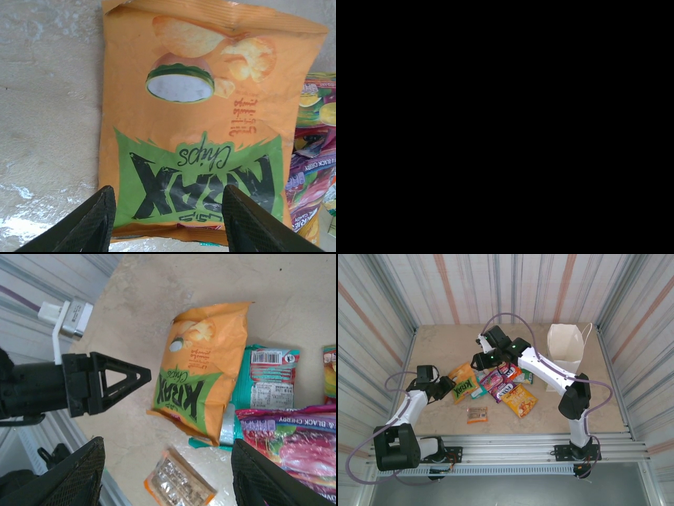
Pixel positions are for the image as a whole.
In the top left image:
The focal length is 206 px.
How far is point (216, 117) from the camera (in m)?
0.13
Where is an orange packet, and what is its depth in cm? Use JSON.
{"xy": [199, 132], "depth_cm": 13.0}
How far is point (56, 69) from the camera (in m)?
0.13
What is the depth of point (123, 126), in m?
0.13
